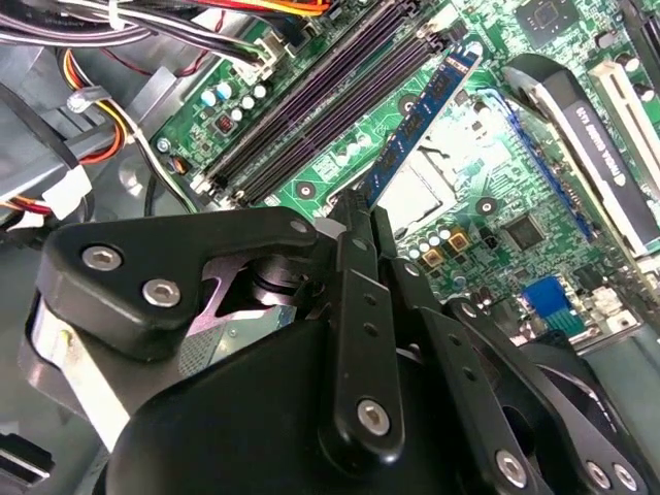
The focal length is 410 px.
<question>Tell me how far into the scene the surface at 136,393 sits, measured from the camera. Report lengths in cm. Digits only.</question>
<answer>6.8</answer>
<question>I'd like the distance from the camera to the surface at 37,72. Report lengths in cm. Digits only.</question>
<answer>19.6</answer>
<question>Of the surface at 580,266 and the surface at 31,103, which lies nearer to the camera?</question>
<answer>surface at 31,103</answer>
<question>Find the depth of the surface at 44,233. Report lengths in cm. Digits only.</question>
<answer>21.6</answer>
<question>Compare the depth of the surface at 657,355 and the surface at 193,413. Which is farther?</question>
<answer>surface at 657,355</answer>
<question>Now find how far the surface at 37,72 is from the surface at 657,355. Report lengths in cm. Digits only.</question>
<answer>33.9</answer>
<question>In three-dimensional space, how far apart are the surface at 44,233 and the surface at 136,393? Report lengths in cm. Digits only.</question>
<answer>19.3</answer>
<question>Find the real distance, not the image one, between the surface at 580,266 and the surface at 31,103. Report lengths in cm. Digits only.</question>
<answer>31.9</answer>
